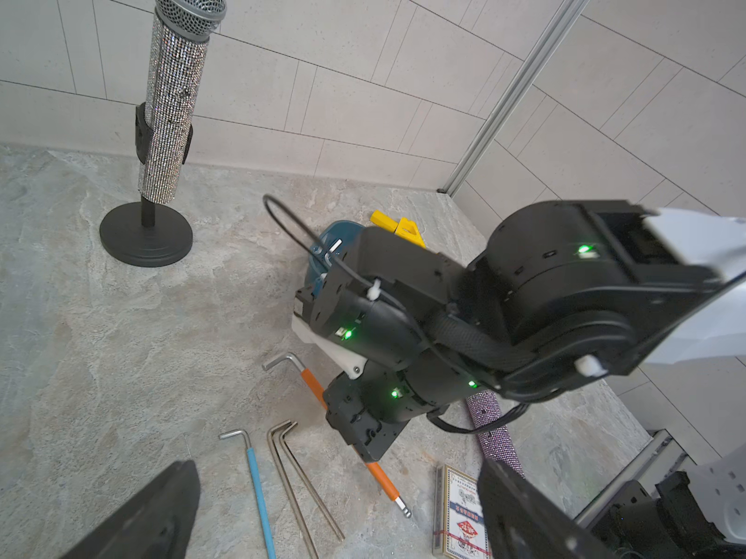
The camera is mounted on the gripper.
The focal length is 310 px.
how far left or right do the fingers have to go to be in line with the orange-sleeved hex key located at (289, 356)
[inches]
2.6 inches to the left, more or less.
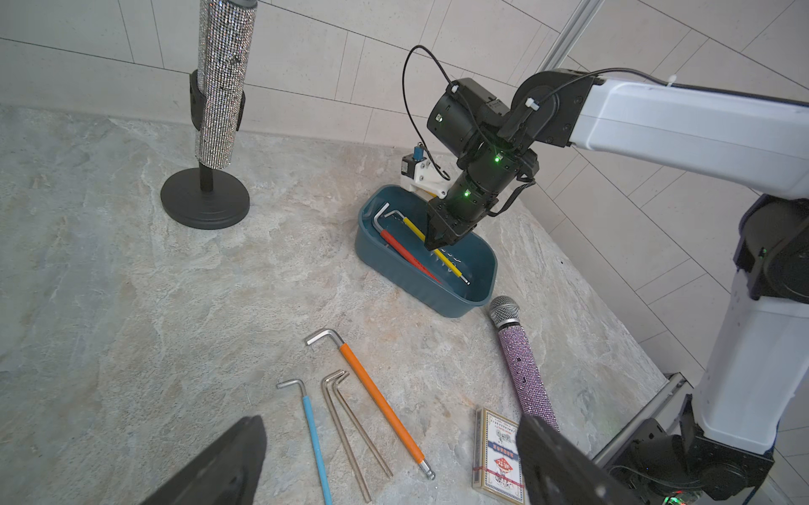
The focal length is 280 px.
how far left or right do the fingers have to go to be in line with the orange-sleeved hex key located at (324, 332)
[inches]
3.4 inches to the left, more or less.
